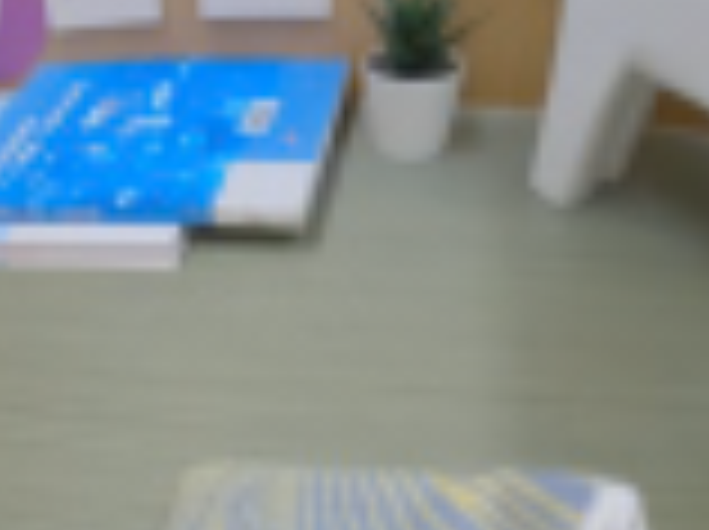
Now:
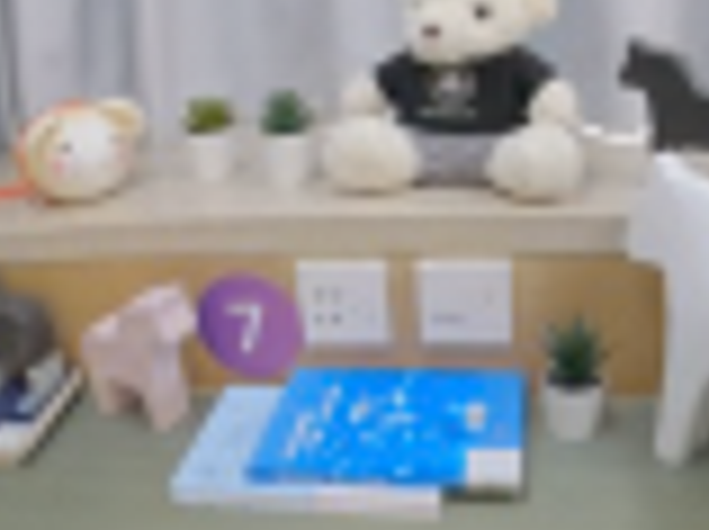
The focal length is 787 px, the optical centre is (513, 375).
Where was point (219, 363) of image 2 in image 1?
out of view
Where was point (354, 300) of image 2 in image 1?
out of view
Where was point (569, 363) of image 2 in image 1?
[408, 40]
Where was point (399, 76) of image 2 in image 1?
out of view
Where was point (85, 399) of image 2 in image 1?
out of view
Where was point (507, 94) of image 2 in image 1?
out of view
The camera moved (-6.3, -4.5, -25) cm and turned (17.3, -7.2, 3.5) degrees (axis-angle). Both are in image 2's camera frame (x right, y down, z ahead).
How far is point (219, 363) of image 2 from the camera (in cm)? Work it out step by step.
In image 1: out of view, so can't triangulate
Depth ~ 79.6 cm
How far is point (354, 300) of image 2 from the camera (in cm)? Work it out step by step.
In image 1: out of view, so can't triangulate
Depth ~ 75.0 cm
